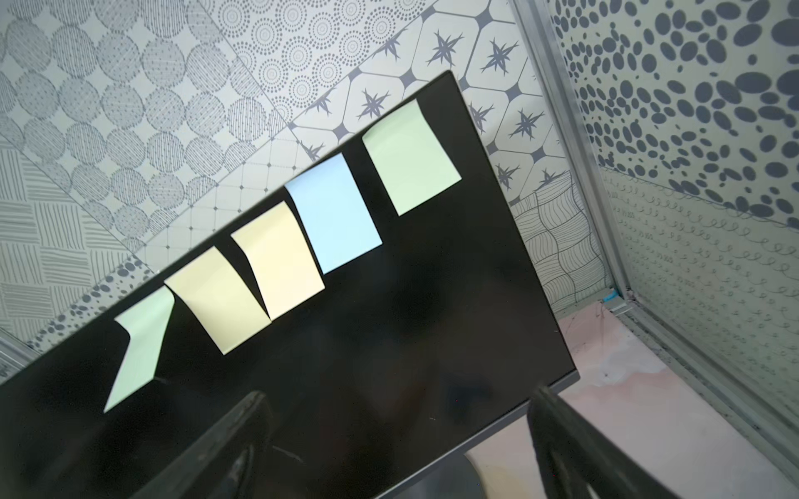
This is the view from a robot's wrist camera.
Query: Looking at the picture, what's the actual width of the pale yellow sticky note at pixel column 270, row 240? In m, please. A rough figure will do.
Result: 0.05 m
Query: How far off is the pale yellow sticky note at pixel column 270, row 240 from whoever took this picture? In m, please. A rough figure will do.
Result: 0.23 m
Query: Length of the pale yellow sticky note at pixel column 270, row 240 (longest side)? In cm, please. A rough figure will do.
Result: 8 cm
